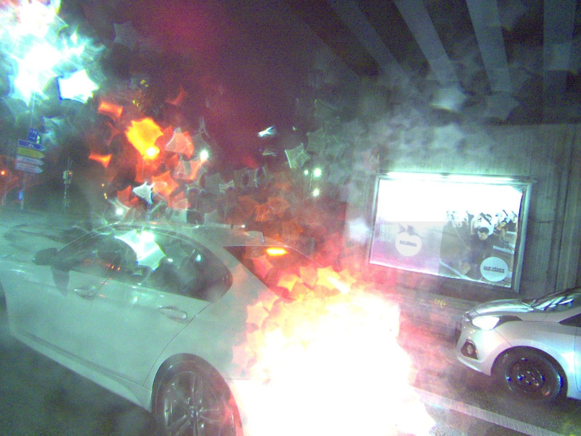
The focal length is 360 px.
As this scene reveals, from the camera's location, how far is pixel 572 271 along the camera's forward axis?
9012 millimetres

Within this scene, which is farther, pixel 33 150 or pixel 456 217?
pixel 33 150

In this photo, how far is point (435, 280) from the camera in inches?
404

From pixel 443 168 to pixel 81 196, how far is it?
169 feet

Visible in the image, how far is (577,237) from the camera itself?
9.04 metres

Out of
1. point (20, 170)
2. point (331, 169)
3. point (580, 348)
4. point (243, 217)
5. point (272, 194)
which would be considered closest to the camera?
point (580, 348)

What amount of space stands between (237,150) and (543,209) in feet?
74.3

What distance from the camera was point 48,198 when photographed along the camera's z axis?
4336cm

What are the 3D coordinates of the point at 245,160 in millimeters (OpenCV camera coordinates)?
(-3873, -4686, 30210)

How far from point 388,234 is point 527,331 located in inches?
265

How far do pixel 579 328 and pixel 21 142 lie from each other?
2904 cm

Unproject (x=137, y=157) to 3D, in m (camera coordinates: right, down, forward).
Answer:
(-24.79, -9.36, 56.64)

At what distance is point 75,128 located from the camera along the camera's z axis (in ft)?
178

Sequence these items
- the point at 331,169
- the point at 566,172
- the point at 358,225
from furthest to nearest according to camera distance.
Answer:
1. the point at 331,169
2. the point at 358,225
3. the point at 566,172

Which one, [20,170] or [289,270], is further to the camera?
[20,170]

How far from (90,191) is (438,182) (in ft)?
160

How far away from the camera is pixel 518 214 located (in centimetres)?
947

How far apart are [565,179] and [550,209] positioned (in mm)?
772

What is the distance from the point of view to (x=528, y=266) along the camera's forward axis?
9.40 meters

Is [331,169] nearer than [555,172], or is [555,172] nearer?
[555,172]

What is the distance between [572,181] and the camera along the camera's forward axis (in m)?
9.19

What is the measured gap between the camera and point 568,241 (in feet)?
30.0

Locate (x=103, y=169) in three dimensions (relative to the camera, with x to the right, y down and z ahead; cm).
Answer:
(-2160, -534, 4018)
